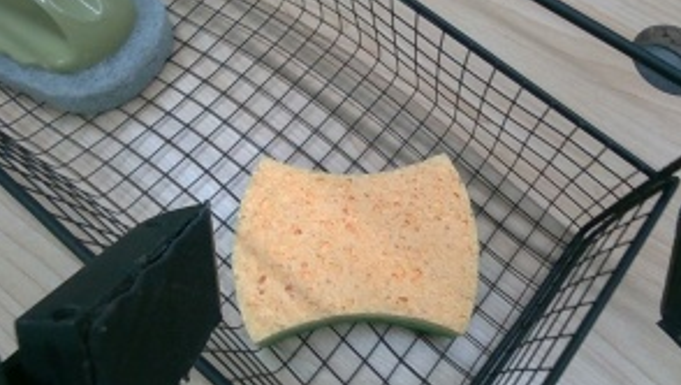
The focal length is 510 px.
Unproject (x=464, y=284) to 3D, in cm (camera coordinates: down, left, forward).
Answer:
(3.7, -5.0, 19.8)

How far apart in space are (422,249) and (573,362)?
0.284 ft

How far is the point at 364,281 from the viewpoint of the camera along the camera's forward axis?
0.658 feet

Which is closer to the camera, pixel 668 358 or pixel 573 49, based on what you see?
pixel 668 358

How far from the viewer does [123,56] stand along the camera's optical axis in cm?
25.6

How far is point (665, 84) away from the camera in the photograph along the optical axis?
0.856 ft

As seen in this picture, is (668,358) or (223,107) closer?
(668,358)

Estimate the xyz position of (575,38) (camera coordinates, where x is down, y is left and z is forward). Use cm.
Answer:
(-8.9, -13.5, 27.5)

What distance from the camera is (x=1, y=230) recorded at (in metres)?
0.250

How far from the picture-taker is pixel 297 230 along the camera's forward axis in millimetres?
210

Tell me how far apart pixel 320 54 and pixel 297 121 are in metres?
0.043

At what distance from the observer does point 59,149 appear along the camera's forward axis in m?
0.264

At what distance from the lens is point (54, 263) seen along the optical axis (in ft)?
0.796

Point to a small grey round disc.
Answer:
(675,56)

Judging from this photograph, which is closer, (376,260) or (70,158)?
(376,260)

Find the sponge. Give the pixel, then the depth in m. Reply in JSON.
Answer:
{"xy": [360, 251], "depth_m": 0.205}

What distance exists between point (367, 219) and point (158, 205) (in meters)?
0.103

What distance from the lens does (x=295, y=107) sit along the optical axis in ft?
0.869

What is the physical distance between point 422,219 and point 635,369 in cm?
11.7
